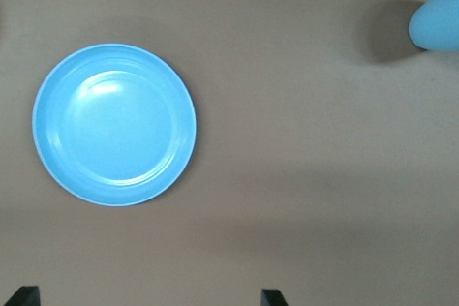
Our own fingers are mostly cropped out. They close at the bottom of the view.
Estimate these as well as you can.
**In this picture, how far from the camera is the blue plate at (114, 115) (m)? Reply in plain English.**
0.475 m.

**To point directly at the blue plate, which way does the arm need to shift in the wrist camera view, upward or downward? Reply in plain English.**
Go up to aim at the blue plate.

**Tell me if the blue plate is further right than the fingers. (Y/N)**
N

